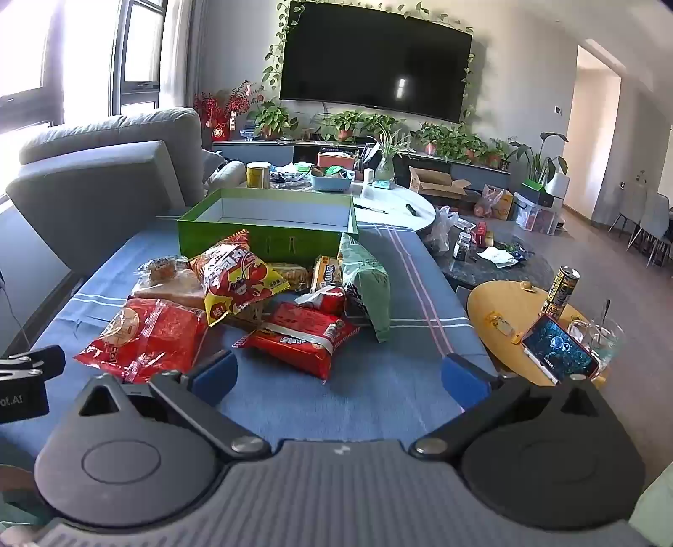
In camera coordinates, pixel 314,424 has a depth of 25 cm.
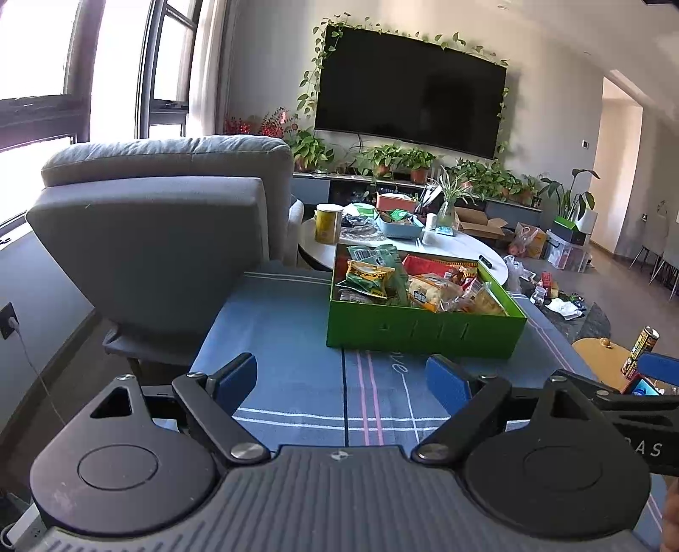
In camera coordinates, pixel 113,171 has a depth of 46 cm.
